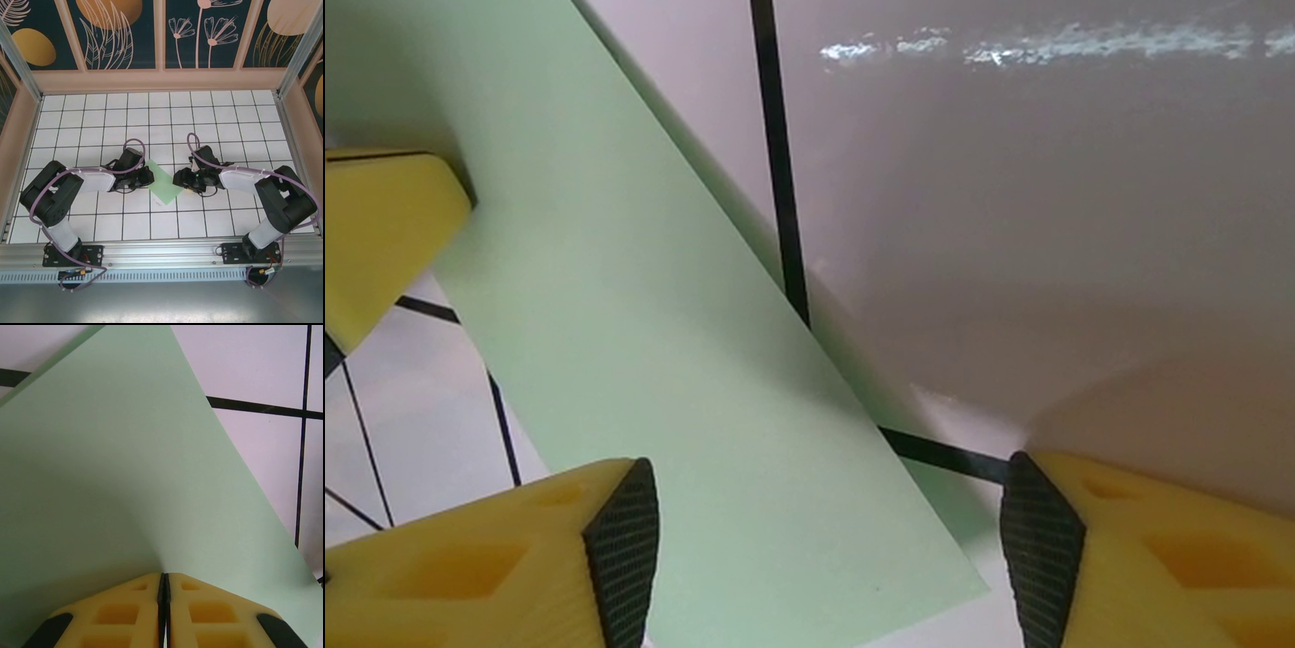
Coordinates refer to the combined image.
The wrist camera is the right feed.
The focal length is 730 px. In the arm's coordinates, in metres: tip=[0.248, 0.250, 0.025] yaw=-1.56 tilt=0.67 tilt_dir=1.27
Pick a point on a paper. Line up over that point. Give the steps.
Paper: at (652, 311)
Where the gripper would land: (892, 442)
Error right in the picture ≈ -0.050 m
Error up in the picture ≈ 0.010 m
Picture right, in the arm's axes = (cos(yaw), sin(yaw)) = (cos(-1.56), sin(-1.56)) = (0.011, -1.000)
Picture up, in the arm's axes = (-sin(yaw), cos(yaw)) = (1.000, 0.011)
Move = error right · picture right + error up · picture up = -0.050 · (0.011, -1.000) + 0.010 · (1.000, 0.011) = (0.009, 0.050) m
Target = tip + move = (0.248, 0.250) + (0.009, 0.050) = (0.257, 0.300) m
Length of the move = √(0.009² + 0.050²) = 0.051 m
Lined up before the move (within 0.02 m)? 0.051 ≥ 0.02, so no
